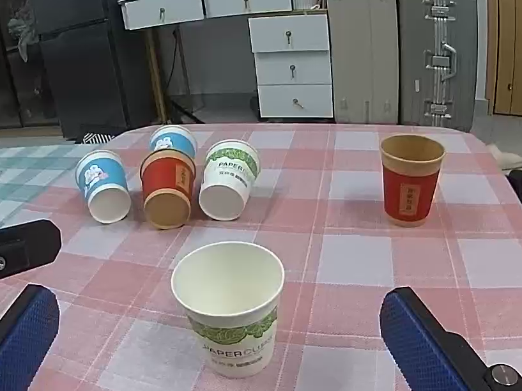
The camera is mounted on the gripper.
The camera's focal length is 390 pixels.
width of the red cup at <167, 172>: 5.9 cm.
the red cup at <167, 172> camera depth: 47.5 cm.
